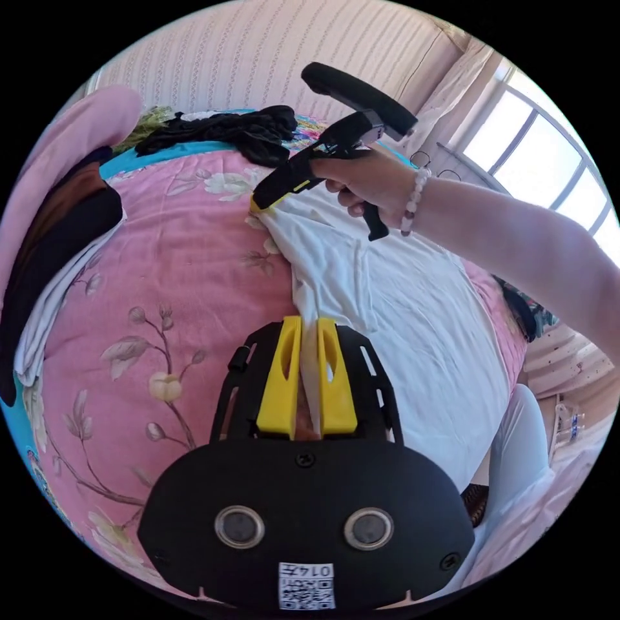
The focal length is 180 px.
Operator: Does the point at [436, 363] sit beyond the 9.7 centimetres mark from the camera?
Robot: yes
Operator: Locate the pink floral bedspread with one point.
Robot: [174, 272]
